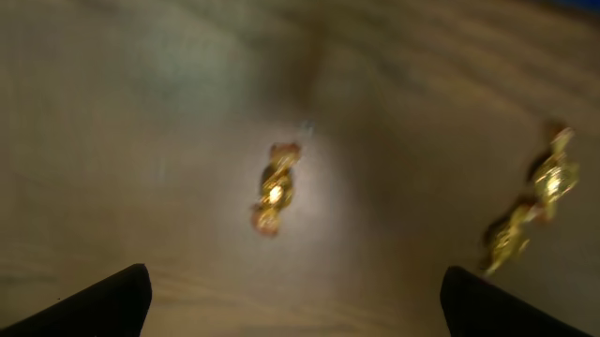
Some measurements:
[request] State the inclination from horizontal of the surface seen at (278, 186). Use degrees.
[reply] 1°
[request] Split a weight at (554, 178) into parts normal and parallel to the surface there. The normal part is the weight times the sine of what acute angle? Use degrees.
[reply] 88°
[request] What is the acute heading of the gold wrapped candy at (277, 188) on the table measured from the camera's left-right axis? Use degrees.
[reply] 75°
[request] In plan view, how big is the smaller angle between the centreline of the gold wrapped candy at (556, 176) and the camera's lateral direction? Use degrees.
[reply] 67°
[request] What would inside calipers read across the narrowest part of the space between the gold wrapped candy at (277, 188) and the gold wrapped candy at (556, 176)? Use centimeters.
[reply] 14 centimeters
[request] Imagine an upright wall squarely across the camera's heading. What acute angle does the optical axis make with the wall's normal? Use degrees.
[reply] 71°
